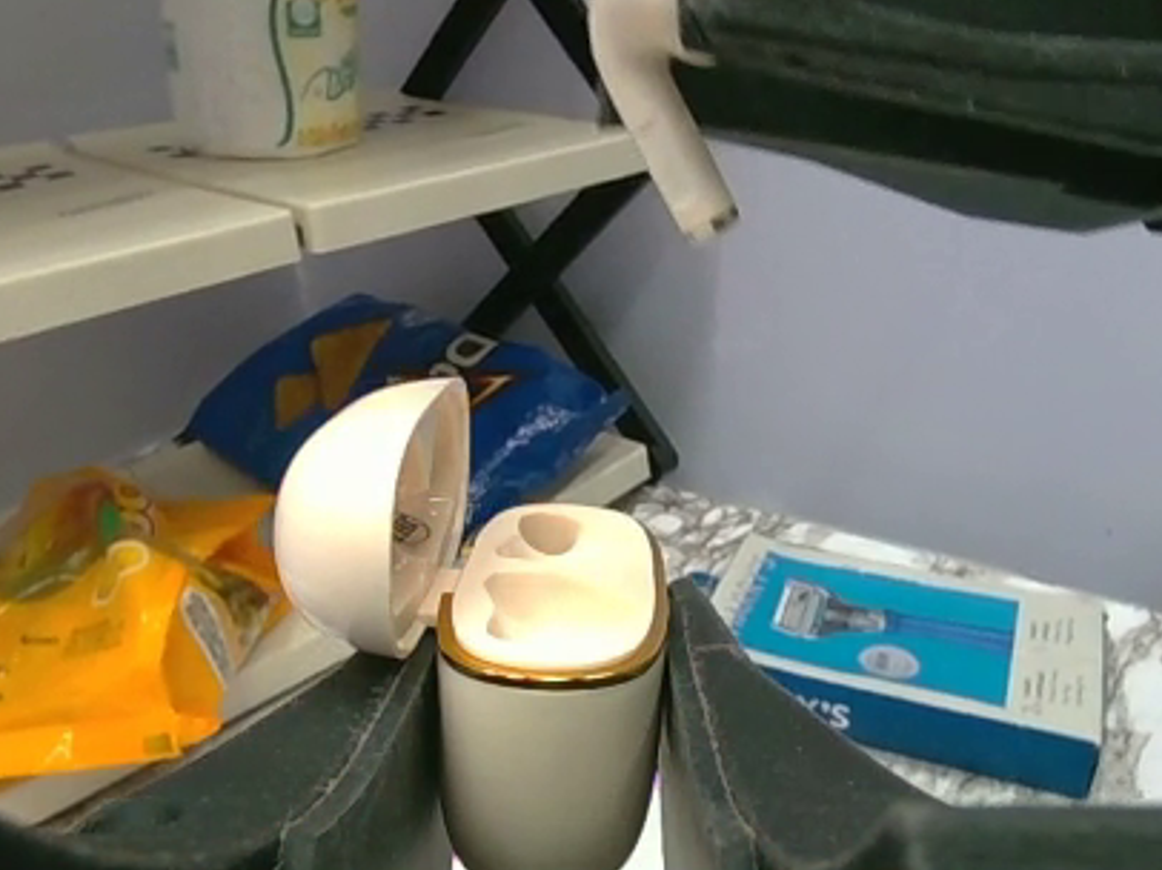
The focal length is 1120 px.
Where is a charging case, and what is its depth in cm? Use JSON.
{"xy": [553, 619], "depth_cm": 11.0}
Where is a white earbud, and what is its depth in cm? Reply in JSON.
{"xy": [636, 38], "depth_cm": 10.2}
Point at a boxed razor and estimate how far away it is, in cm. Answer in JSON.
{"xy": [974, 676], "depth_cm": 51.9}
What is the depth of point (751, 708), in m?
0.099
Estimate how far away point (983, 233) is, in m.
0.629
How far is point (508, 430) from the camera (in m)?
0.646
